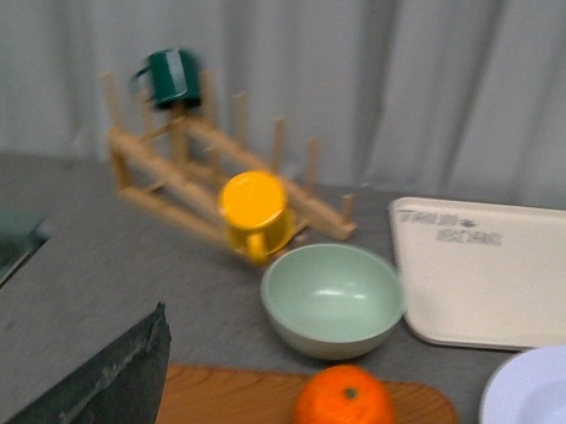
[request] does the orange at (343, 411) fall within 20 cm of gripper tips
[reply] nope
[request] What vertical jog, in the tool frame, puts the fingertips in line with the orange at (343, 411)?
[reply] down by 20.9 cm
